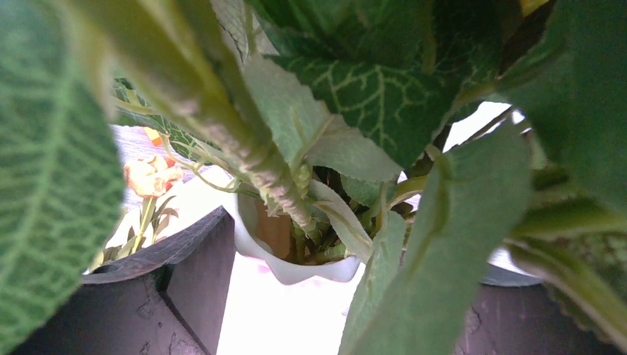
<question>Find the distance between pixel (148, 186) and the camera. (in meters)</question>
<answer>0.294 m</answer>
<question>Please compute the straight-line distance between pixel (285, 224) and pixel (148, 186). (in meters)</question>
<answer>0.226 m</answer>
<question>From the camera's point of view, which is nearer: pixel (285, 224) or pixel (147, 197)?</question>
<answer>Pixel (285, 224)</answer>
